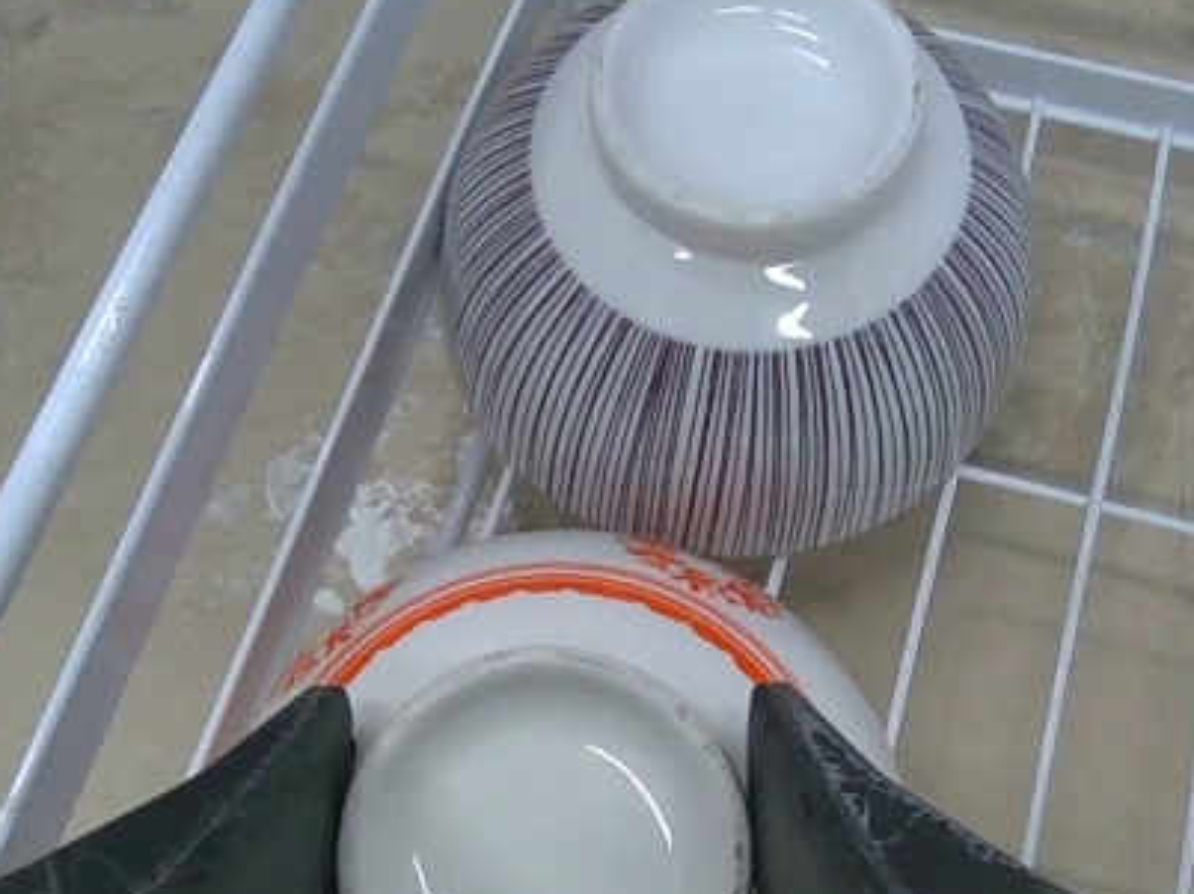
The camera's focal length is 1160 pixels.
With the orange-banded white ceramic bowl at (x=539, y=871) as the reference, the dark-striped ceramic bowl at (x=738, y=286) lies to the right in the picture.
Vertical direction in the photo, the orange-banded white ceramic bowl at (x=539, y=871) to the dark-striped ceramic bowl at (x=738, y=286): up.
